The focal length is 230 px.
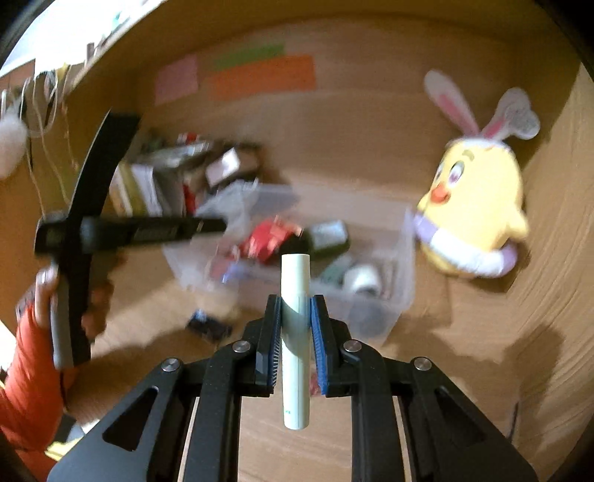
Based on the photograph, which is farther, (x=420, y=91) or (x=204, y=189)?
(x=204, y=189)

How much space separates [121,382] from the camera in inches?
6.50

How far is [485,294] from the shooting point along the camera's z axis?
0.220 m

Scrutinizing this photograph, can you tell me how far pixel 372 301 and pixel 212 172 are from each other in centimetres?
34.5

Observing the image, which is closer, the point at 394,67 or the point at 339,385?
the point at 339,385

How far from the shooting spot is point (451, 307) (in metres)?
0.218

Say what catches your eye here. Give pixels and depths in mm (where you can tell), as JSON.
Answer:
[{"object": "pale green tube", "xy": [295, 334], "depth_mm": 110}, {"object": "bin", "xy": [401, 252]}]

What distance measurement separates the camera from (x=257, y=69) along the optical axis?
30.5cm

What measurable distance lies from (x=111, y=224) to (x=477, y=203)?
31.4cm

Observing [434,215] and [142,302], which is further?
[142,302]

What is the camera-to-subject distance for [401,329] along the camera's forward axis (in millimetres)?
210

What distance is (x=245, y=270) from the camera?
0.196 metres

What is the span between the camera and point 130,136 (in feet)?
0.388

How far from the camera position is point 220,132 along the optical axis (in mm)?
406

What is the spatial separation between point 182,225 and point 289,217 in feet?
0.677

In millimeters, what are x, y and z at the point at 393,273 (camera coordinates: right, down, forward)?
(119, 32, 252)

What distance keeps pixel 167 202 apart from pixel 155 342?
0.252m

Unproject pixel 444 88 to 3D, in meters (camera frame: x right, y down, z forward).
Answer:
(0.204, -0.214, 0.203)
